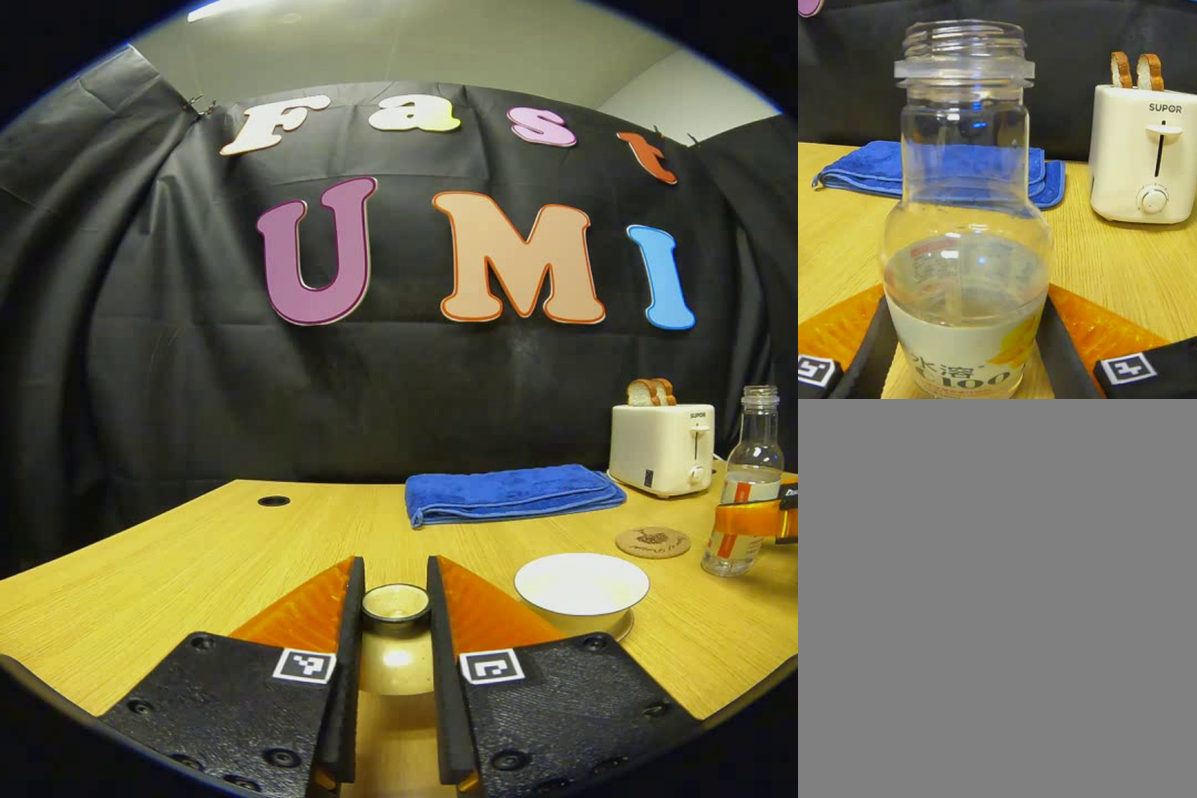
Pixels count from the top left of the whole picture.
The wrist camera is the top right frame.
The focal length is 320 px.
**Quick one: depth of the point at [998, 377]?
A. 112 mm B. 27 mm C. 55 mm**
A.

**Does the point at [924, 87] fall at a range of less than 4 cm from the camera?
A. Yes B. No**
B.

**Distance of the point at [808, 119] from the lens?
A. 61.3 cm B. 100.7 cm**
A.

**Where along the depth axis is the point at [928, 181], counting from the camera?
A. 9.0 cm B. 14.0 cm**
A.

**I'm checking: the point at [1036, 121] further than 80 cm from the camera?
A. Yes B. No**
B.

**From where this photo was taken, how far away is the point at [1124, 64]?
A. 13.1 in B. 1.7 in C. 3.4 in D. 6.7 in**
A.

